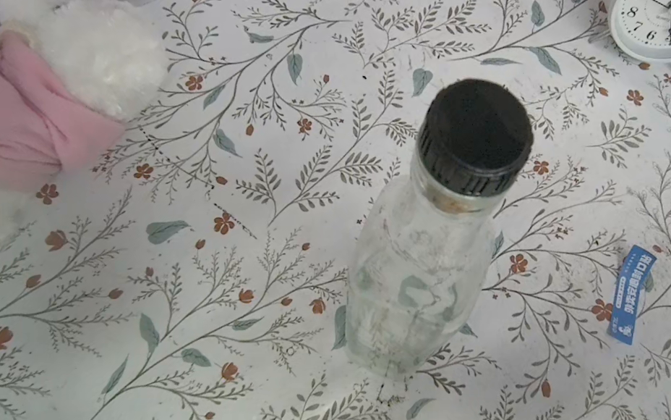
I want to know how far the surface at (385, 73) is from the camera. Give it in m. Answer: 0.439 m.
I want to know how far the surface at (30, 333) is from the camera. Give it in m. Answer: 0.367 m.
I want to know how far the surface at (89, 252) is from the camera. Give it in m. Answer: 0.388 m.
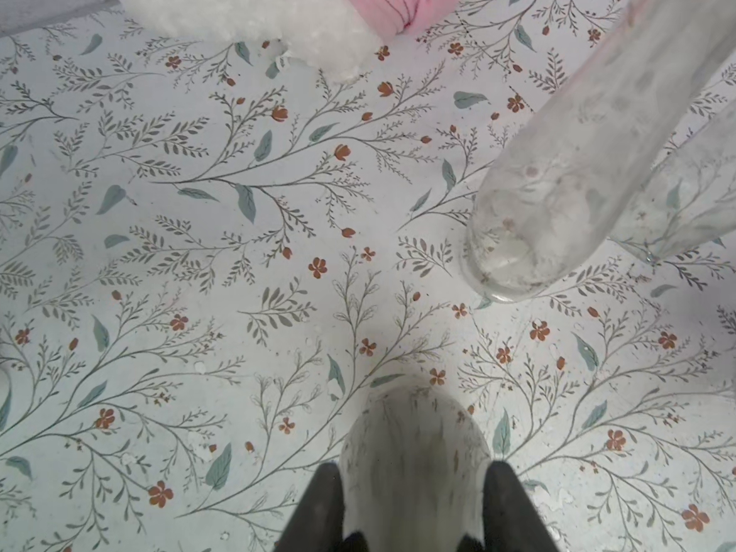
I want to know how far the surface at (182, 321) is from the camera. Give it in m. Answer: 0.389 m.
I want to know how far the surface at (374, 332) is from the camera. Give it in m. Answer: 0.360 m.
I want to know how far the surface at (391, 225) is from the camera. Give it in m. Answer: 0.373 m.
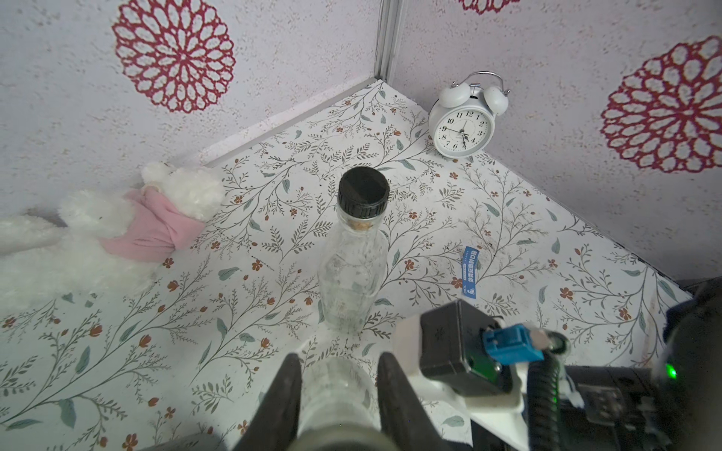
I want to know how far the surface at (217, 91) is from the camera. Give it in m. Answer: 0.468 m.
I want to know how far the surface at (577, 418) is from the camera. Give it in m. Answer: 0.141 m.
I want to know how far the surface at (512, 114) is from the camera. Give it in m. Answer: 0.505 m.
